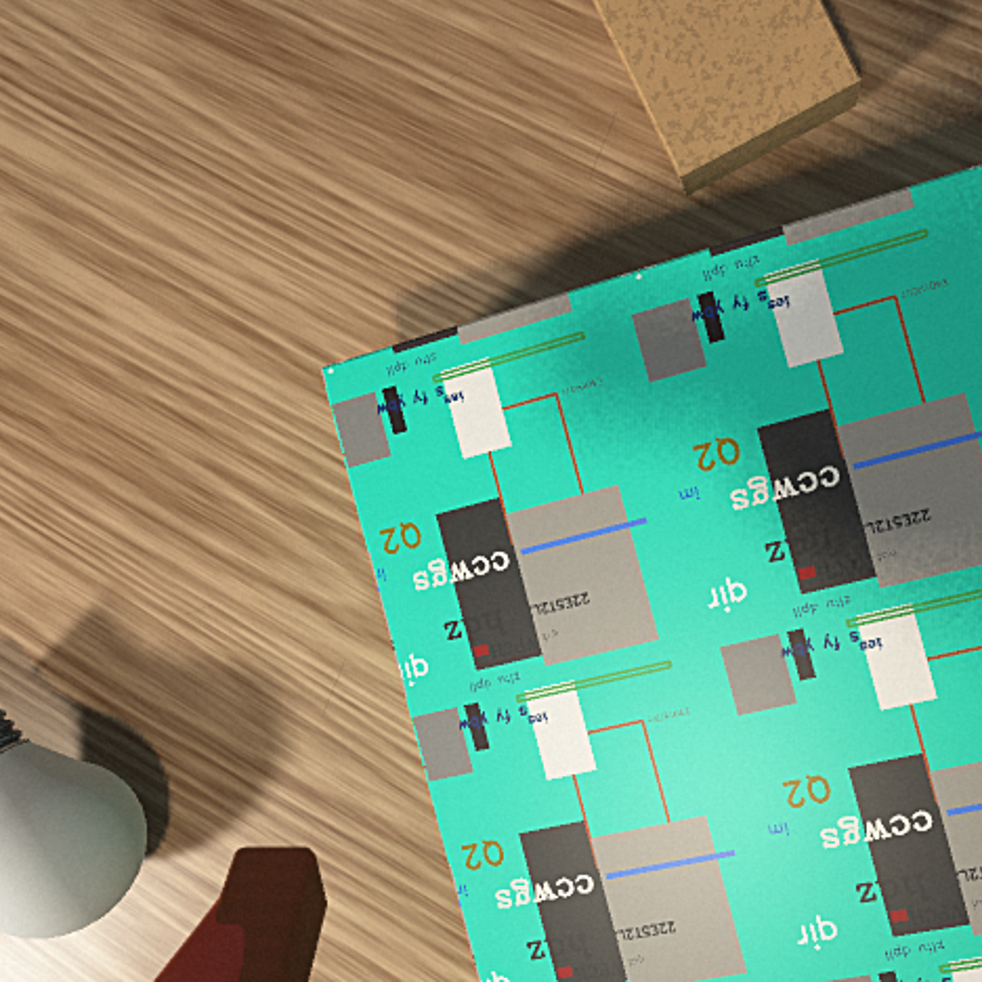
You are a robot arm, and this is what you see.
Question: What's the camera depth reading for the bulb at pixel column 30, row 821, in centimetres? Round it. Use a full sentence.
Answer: The bulb at pixel column 30, row 821 is at a depth of 29 cm.

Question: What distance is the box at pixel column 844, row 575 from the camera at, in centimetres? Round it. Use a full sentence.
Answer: The camera's distance to the box at pixel column 844, row 575 comes out to 23 cm.

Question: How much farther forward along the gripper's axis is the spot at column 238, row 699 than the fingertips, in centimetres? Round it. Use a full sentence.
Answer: Looking down the gripper's axis, the fingertips are behind the spot at column 238, row 699 by 17 cm.

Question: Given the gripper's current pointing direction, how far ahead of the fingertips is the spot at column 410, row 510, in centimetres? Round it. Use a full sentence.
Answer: The axial distance from the jaws to the spot at column 410, row 510 is 15 cm.

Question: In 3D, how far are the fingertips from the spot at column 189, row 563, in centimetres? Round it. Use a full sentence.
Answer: From the fingertips, the distance to the spot at column 189, row 563 comes to 27 cm.

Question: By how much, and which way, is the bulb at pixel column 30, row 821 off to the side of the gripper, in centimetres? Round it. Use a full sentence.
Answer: I need to move sideways to line up with the bulb at pixel column 30, row 821, and the move is 17 cm to the left.

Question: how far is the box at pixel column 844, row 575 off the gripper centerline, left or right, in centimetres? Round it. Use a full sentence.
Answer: Laterally, the box at pixel column 844, row 575 lies away from the gripper tips by 5 cm to the right.

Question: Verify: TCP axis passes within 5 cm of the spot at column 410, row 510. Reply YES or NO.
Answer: NO

